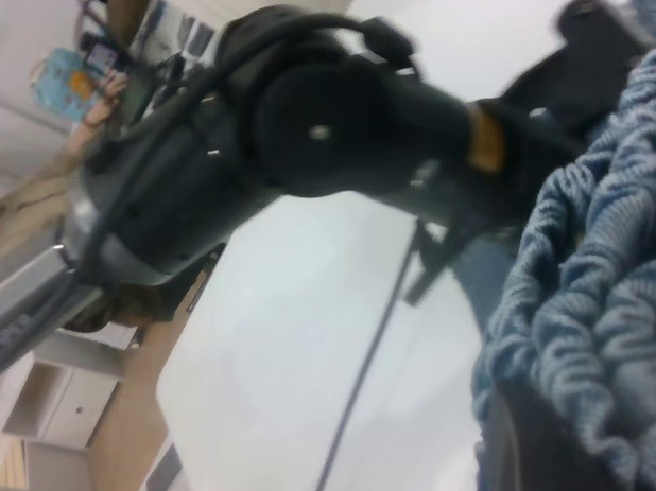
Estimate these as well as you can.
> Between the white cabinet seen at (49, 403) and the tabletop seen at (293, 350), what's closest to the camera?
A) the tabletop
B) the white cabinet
A
